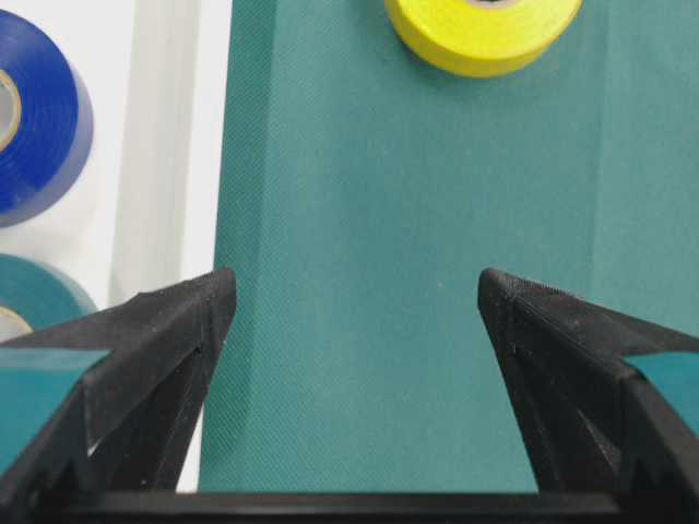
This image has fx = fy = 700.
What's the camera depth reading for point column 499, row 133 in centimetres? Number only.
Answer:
26.2
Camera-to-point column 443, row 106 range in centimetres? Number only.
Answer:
26.1
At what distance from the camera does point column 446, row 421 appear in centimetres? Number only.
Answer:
24.8
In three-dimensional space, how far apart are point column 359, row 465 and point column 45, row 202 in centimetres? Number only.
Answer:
14.2
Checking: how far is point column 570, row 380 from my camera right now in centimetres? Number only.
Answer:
11.4
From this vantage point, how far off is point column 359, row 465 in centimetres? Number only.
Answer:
24.4
